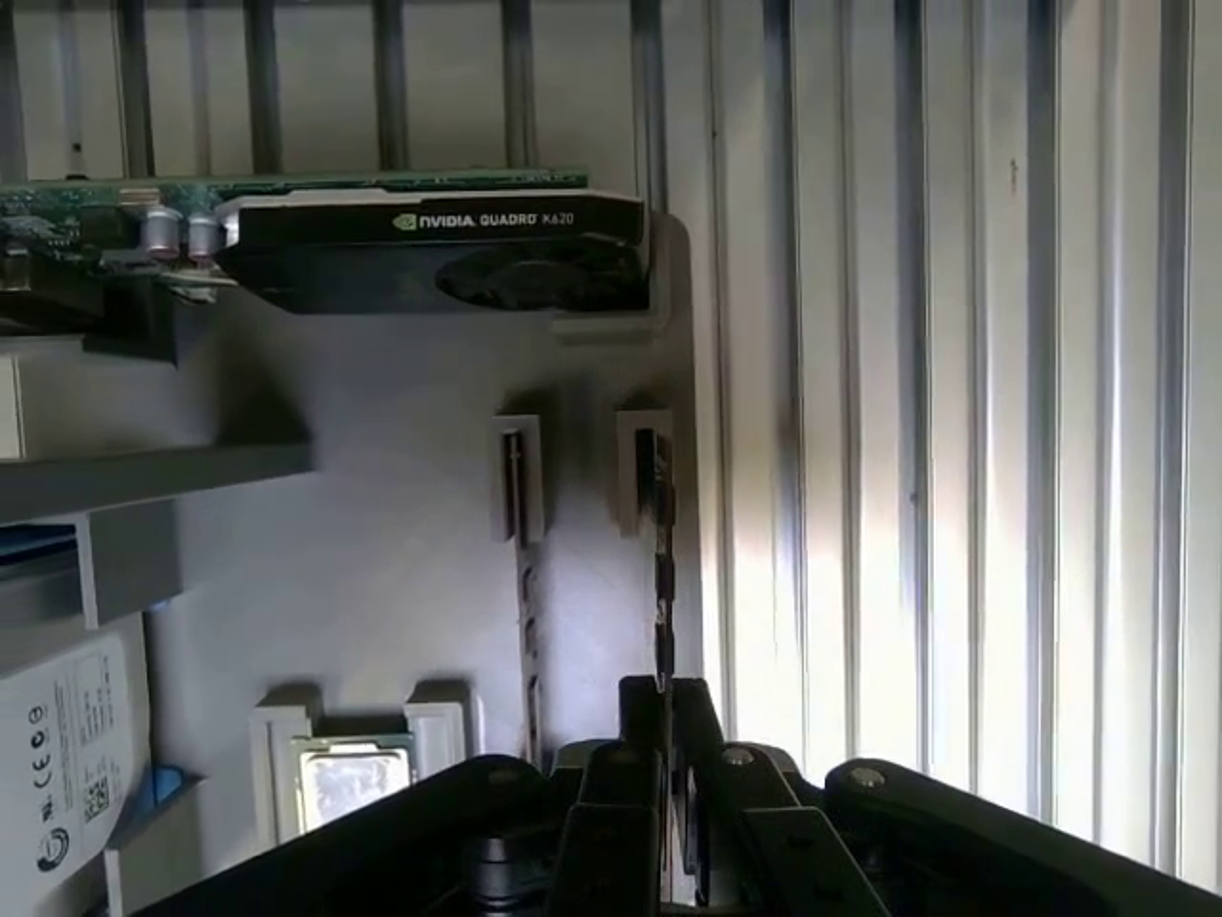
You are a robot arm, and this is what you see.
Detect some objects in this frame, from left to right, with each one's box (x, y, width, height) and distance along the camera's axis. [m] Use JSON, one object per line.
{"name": "grey plastic board", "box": [0, 443, 313, 80], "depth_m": 0.119}
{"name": "grey plastic board", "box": [76, 501, 105, 128], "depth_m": 0.208}
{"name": "grey plastic board", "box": [103, 783, 101, 134], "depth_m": 0.215}
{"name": "black graphics card", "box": [216, 189, 431, 126], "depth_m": 0.154}

